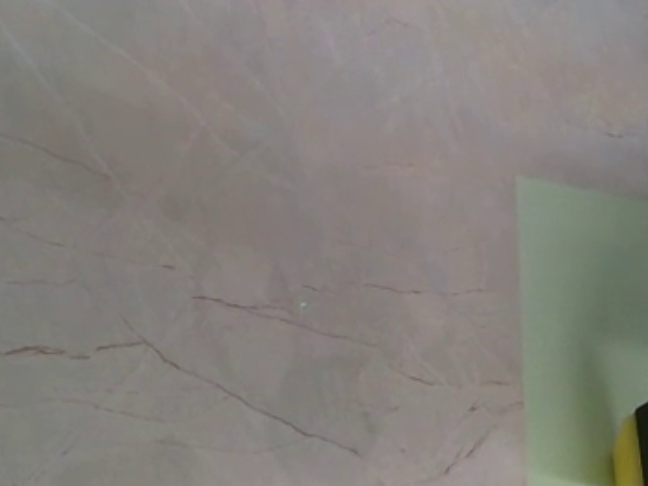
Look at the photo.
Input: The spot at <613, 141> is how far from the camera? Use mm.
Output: 246
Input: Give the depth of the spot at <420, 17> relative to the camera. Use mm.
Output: 212
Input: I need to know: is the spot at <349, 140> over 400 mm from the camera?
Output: No
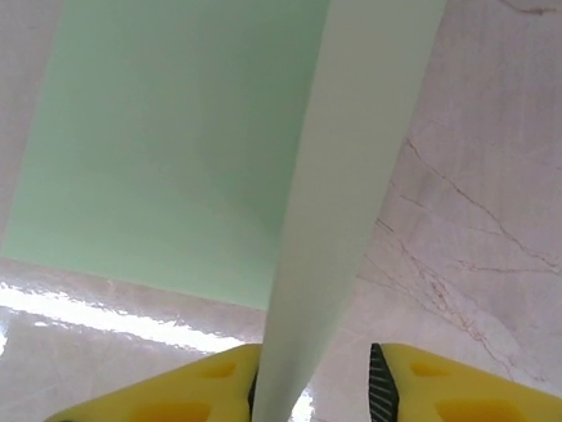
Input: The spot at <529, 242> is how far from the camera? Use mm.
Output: 163
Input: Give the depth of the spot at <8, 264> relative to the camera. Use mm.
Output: 136
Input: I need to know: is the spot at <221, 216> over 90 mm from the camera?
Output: Yes
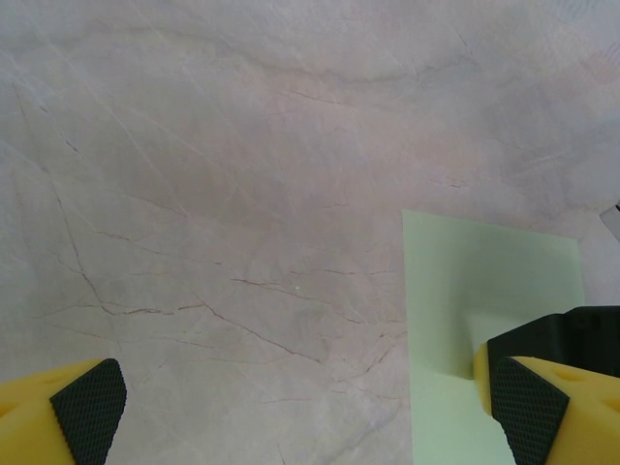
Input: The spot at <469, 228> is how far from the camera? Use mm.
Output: 240
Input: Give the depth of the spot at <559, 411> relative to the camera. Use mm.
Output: 70
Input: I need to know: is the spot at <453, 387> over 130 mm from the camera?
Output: Yes
